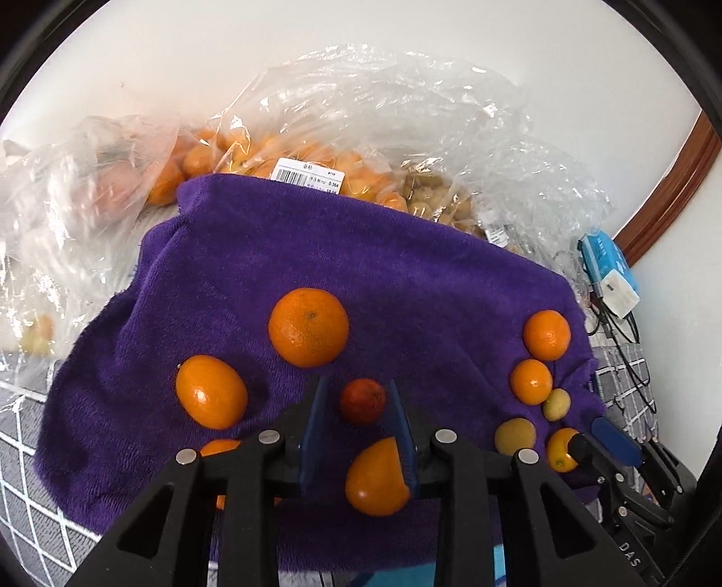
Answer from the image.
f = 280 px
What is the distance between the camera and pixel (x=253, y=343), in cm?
13.7 centimeters

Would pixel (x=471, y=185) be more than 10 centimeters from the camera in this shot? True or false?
true

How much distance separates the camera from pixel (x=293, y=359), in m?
0.132 meters

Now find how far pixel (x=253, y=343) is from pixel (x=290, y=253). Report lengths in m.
0.067 meters

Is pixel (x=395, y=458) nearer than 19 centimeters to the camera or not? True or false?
true

